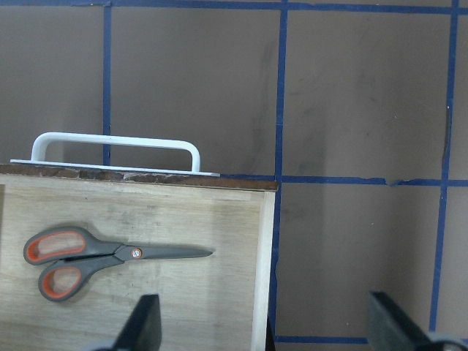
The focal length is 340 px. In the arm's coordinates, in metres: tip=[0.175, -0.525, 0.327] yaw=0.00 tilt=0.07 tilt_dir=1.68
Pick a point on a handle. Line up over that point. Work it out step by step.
Handle: pixel (61, 243)
Spot straight below the gripper: (248, 225)
Gap right in the picture ≈ -0.203 m
Gap up in the picture ≈ -0.015 m
Picture right, in the arm's axes = (cos(yaw), sin(yaw)) = (cos(0.00), sin(0.00)) = (1.000, 0.000)
Picture up, in the arm's axes = (-sin(yaw), cos(yaw)) = (0.000, 1.000)
Move = gap right * picture right + gap up * picture up = -0.203 * (1.000, 0.000) + (-0.015) * (0.000, 1.000) = (-0.203, -0.015) m
Goal = tip + move = (0.175, -0.525) + (-0.203, -0.015) = (-0.028, -0.540) m
Length of the move = sqrt((-0.203)^2 + (-0.015)^2) = 0.204 m
Lined up before the move (within 0.02 m)? 0.204 >= 0.02, so no
